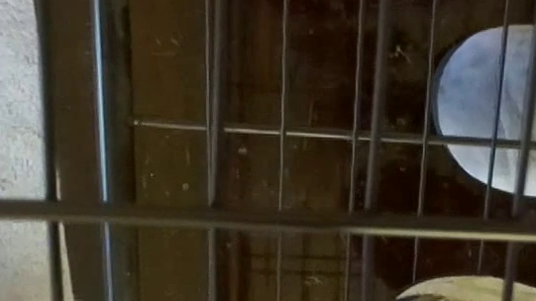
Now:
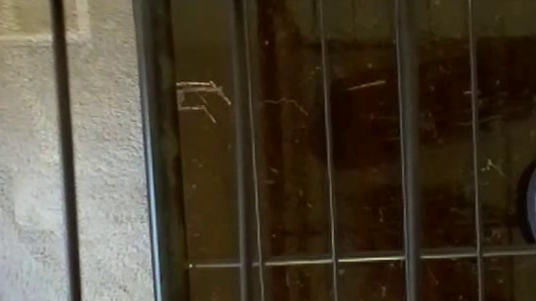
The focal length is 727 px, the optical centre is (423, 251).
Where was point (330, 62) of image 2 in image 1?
out of view
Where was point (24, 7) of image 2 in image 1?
out of view
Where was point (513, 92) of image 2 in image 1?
out of view
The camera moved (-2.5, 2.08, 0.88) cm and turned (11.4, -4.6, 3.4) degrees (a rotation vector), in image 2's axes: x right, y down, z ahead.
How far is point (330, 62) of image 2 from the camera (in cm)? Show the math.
Same point in image 1: out of view, so can't triangulate
Depth ~ 43.3 cm
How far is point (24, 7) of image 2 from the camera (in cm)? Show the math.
Same point in image 1: out of view, so can't triangulate
Depth ~ 115.7 cm
